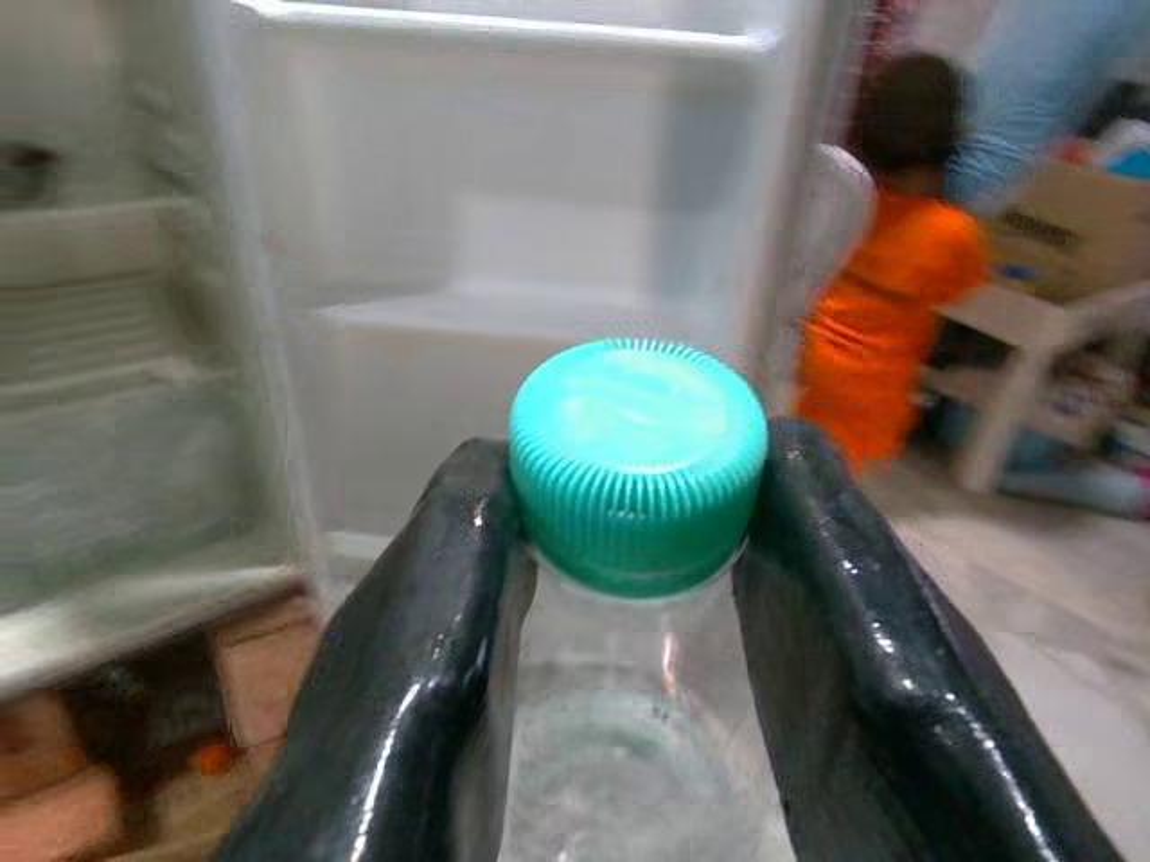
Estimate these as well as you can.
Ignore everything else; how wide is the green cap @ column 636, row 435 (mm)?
28 millimetres.
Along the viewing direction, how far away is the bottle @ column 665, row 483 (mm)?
77 millimetres.
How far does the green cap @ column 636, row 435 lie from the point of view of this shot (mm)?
80 millimetres.
